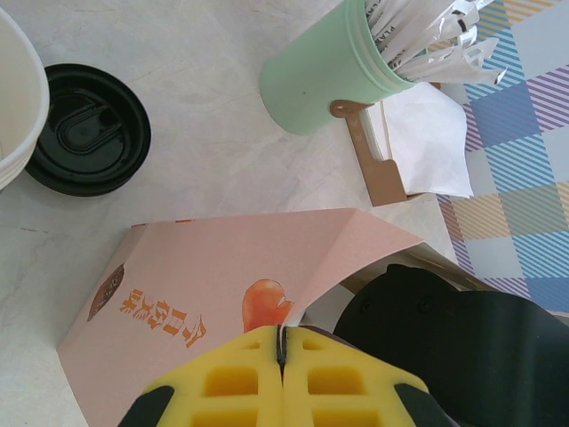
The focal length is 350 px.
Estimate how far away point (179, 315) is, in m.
0.16
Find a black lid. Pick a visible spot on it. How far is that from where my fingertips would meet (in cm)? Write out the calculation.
Where the fingertips would meet: pixel (282, 346), depth ≈ 9.3 cm
Black lid: pixel (93, 142), depth ≈ 26.5 cm
Forward = object depth − fingertip depth = 26.5 − 9.3 = 17.2 cm
Right of the fingertips ≈ -14.3 cm
Down from the fingertips ≈ -9.0 cm
Straight-line distance = √(forward² + right² + down²) = √(17.2² + (-14.3)² + (-9.0)²) = 24.1 cm
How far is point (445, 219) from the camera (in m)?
0.73
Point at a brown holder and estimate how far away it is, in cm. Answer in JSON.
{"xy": [382, 177], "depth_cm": 49.6}
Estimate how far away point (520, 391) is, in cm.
9.1
